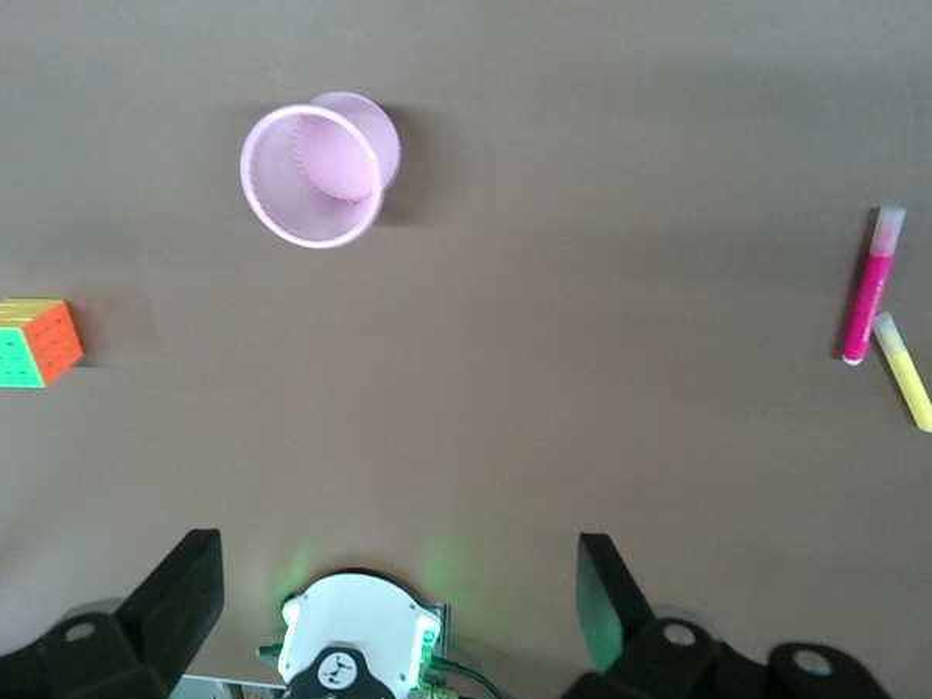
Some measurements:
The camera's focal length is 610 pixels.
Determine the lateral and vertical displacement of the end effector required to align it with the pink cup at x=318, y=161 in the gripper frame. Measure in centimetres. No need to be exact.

left by 8 cm, then up by 18 cm

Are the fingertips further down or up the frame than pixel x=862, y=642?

up

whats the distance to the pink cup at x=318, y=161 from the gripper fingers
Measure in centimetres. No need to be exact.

37 cm

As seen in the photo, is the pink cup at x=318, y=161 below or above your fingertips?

above

